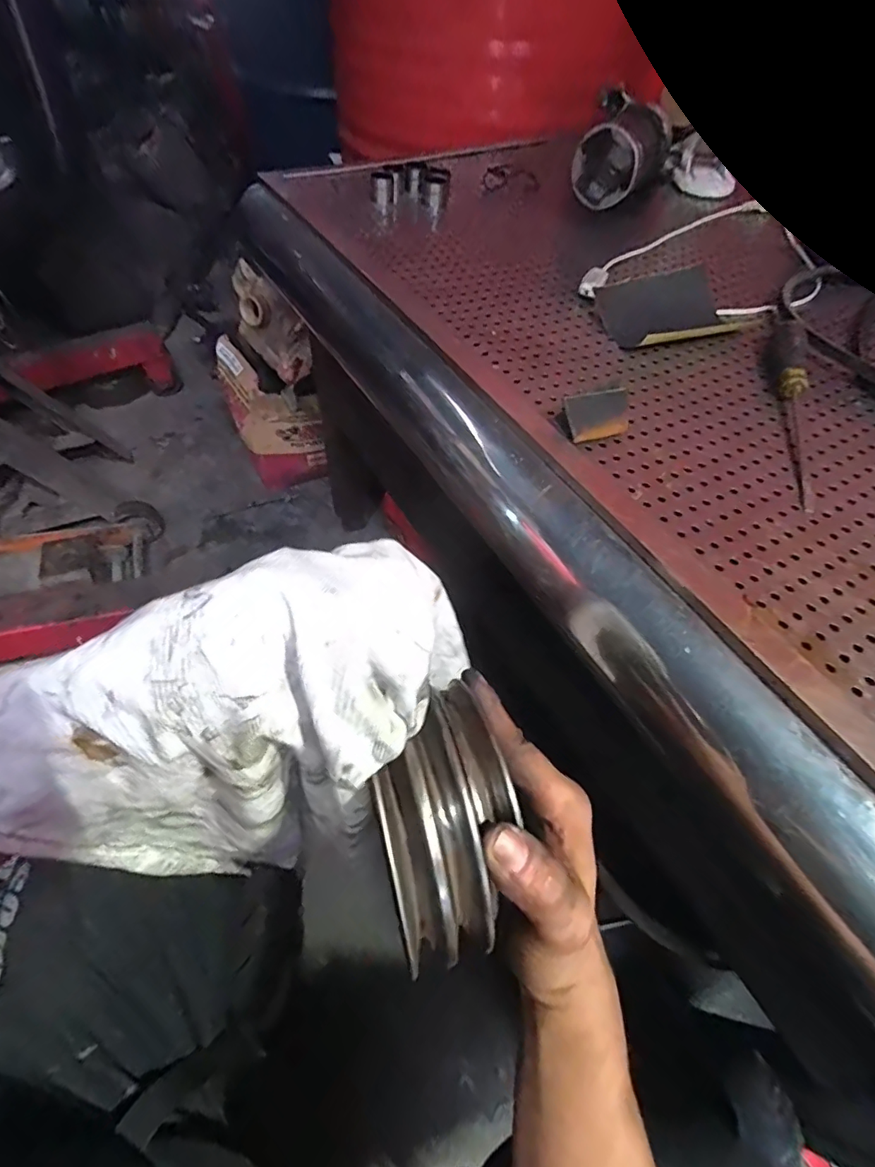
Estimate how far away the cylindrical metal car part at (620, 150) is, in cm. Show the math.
Opposite edges: (647, 103), (592, 212)
True size across the view ≈ 15.6 cm
Size in pixels = √((647 - 592)² + (212 - 103)²) = 122 px
Focal length ≈ 510 px
Distance = focal length × true size / size in pixels = 510 × 15.6 / 122 = 65.2 cm
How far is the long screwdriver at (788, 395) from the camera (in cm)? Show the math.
Opposite edges: (788, 316), (801, 509)
True size across the view ≈ 17.0 cm
Size in pixels = √((801 - 788)² + (509 - 316)²) = 193 px
Distance = focal length × true size / size in pixels = 510 × 17.0 / 193 = 44.9 cm
